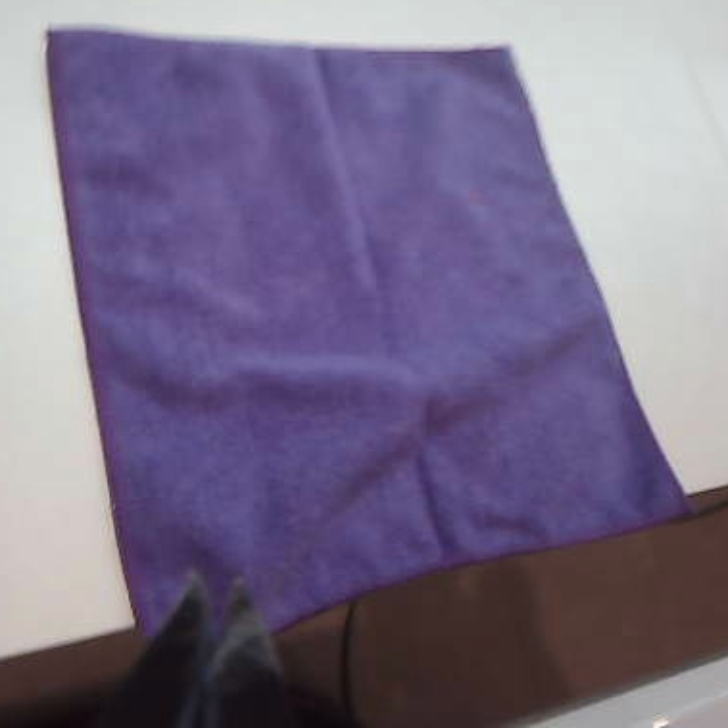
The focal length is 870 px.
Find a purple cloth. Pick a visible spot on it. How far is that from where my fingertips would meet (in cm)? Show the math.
Where the fingertips would meet: at (215, 619), depth ≈ 9.5 cm
Purple cloth: at (364, 387), depth ≈ 40.0 cm
Forward = object depth - fingertip depth = 40.0 - 9.5 = 30.5 cm
Right of the fingertips ≈ 3.8 cm
Down from the fingertips ≈ 1.6 cm
Straight-line distance = √(forward² + right² + down²) = √(30.5² + 3.8² + 1.6²) = 30.8 cm
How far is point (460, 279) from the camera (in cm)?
46.9
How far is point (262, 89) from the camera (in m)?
0.455
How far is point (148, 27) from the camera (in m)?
0.450
